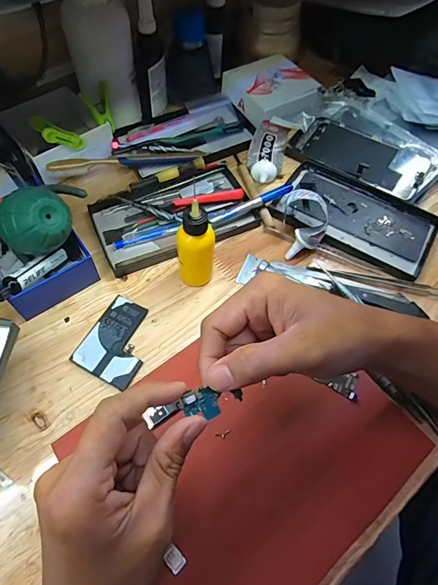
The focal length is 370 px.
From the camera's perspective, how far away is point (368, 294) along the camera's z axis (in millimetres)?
379

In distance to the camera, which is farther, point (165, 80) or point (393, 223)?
point (165, 80)

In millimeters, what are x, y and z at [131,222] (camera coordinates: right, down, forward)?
(-100, -80, 421)

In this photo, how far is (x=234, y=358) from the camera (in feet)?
0.729

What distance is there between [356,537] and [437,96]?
0.513 m

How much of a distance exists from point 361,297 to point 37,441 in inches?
12.63

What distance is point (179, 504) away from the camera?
0.922 feet

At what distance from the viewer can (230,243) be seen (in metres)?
0.418

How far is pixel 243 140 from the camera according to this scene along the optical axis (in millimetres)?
482

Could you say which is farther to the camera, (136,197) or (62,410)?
(136,197)

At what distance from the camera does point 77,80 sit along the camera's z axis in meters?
0.440

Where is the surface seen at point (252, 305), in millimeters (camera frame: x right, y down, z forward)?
(21, 8, 235)

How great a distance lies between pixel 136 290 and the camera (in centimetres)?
38.2

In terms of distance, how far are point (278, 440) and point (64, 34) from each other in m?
0.468

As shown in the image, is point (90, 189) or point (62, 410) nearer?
point (62, 410)

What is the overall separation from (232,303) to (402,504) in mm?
216

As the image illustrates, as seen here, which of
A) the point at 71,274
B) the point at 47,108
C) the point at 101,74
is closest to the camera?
the point at 71,274

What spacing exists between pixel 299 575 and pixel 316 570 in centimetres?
1.4

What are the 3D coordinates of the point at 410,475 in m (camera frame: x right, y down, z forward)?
(0.154, 0.146, 0.308)

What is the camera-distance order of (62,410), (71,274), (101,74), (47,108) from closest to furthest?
(62,410) < (71,274) < (101,74) < (47,108)

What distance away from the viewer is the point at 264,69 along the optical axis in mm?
503

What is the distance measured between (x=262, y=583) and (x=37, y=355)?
0.256 meters

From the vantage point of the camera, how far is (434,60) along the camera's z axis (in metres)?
0.531
